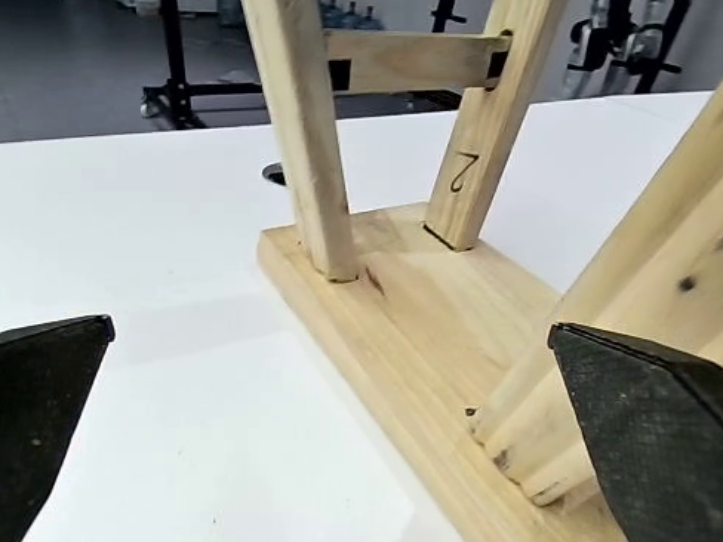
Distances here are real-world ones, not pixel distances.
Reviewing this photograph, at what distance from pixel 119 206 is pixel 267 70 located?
0.20 meters

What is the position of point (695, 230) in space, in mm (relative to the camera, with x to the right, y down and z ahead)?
(78, -9, 109)

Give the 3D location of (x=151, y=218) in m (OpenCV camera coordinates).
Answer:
(-0.152, -0.038, 0.321)

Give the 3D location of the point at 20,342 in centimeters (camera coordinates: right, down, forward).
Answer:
(-5.4, 1.1, 6.9)

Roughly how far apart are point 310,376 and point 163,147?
30.4 cm

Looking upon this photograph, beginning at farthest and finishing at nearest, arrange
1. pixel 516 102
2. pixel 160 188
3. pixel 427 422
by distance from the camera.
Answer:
pixel 160 188 > pixel 516 102 > pixel 427 422

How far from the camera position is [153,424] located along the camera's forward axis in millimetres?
189

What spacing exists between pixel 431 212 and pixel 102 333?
0.25 metres

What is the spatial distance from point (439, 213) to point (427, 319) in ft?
0.32

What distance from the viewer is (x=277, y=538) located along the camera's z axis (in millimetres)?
160

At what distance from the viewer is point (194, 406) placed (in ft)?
0.65

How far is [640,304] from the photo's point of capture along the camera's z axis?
0.11 metres

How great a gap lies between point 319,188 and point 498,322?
122 millimetres

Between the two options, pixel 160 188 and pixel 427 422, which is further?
pixel 160 188

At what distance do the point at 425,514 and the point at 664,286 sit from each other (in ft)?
0.40

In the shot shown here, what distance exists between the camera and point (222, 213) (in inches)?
13.42

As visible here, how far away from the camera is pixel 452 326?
0.24 m

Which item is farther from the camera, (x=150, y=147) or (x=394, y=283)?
(x=150, y=147)

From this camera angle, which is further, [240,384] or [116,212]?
[116,212]

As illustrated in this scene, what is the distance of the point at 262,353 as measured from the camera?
231mm

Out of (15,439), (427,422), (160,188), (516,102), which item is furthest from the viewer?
(160,188)

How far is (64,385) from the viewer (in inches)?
3.09

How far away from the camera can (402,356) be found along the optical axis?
0.21 meters
